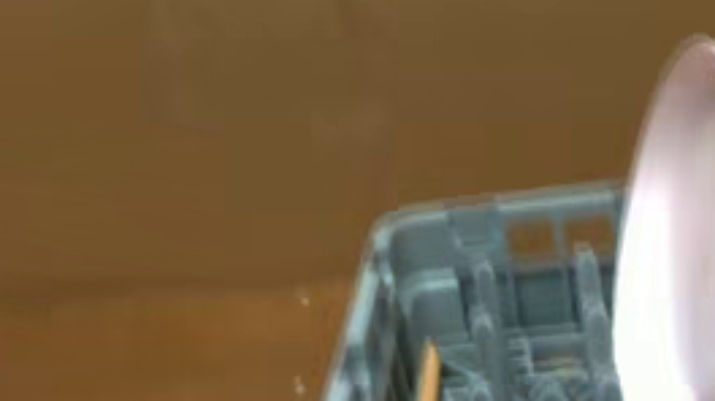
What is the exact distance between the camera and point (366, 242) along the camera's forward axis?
687 mm

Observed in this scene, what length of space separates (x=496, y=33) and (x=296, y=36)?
0.474 ft

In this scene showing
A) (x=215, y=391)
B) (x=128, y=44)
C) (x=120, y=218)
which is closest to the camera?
(x=215, y=391)

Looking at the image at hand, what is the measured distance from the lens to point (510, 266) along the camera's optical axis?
52.3cm

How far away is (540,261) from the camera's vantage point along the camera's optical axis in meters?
0.518

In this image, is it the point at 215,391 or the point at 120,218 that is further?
the point at 120,218

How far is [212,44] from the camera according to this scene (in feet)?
2.126

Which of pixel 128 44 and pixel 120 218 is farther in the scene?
pixel 120 218

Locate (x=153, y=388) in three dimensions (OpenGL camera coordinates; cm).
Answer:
(-13.5, -12.3, -60.9)

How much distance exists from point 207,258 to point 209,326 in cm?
6.9

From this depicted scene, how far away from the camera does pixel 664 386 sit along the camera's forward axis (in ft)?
1.334

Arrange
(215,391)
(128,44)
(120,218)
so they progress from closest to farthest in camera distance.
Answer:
(215,391) < (128,44) < (120,218)

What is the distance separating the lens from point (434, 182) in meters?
0.656

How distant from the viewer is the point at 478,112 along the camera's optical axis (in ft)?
2.060

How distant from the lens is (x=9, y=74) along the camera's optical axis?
0.694 meters

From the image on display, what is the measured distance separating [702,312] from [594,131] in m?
0.237

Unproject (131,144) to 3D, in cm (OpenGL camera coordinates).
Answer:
(-17.6, 4.5, -69.5)

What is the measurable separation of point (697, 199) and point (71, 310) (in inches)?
20.45

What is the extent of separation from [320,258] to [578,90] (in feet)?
0.784

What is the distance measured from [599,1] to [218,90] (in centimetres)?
28.6

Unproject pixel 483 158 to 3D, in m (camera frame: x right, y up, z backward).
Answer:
(0.092, 0.032, -0.641)

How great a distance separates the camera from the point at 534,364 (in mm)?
524
